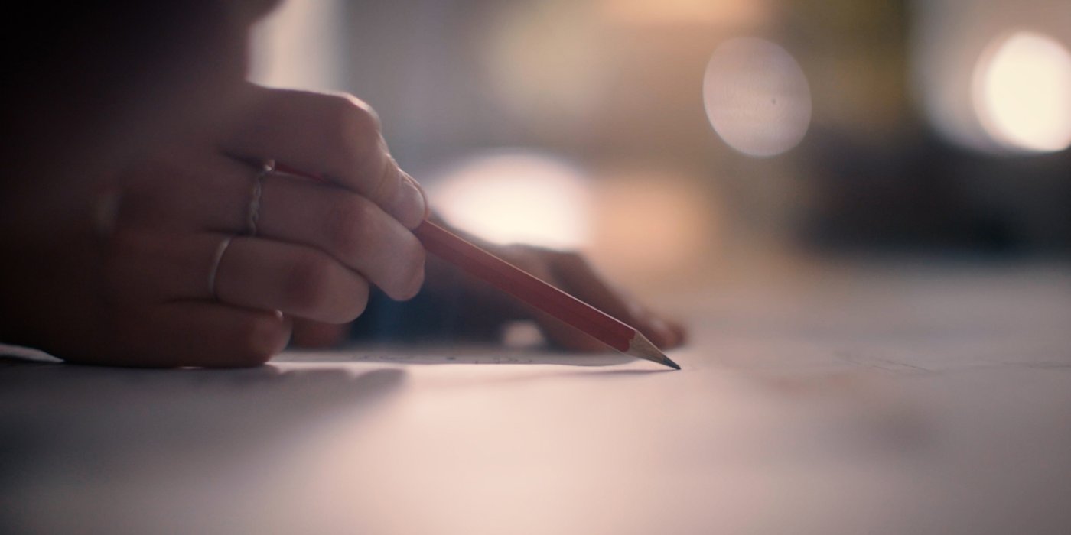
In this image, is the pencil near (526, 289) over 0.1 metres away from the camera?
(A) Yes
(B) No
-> A
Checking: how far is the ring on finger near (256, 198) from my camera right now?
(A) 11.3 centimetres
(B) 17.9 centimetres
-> B
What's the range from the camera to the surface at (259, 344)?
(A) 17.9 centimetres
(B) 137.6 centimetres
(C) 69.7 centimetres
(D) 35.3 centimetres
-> A
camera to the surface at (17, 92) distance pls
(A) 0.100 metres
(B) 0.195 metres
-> B
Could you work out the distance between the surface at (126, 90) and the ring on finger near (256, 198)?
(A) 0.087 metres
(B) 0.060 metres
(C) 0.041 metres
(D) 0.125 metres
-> B
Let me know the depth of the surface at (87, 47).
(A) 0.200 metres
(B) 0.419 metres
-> A
